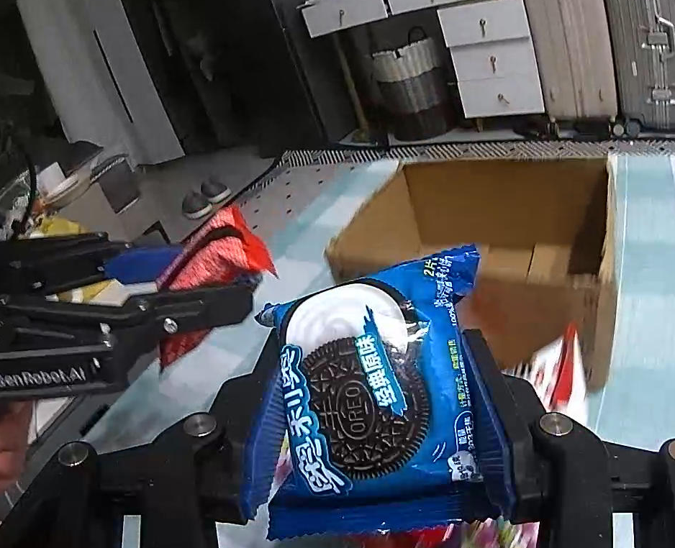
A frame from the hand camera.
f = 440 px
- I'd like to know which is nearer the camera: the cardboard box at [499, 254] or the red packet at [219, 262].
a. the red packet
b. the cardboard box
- a
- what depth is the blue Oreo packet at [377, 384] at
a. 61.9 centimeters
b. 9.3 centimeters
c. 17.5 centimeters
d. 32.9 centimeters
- b
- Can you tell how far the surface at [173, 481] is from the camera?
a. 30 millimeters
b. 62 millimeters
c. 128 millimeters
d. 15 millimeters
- b
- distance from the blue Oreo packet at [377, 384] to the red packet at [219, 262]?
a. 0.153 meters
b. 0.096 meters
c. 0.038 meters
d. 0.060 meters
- b
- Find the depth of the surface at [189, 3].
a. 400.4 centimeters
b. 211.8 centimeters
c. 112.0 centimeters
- b
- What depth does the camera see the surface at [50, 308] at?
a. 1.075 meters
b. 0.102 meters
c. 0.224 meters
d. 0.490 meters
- b
